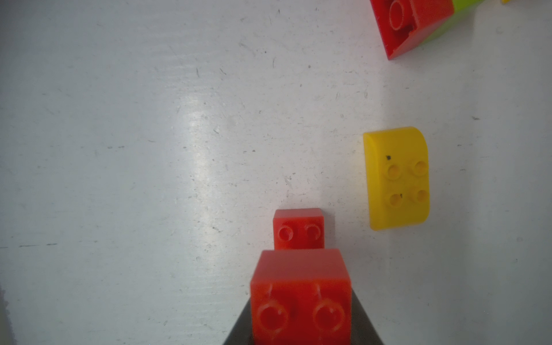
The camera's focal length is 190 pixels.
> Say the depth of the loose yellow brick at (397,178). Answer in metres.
About 0.115 m
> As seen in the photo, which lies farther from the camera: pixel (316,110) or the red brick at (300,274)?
Pixel (316,110)
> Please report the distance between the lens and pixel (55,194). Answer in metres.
About 0.127 m
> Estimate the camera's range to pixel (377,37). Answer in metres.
About 0.124 m
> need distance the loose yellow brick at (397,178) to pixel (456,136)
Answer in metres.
About 0.062 m
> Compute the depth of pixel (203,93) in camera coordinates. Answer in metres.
About 0.124 m
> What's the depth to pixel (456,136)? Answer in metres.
About 0.134 m
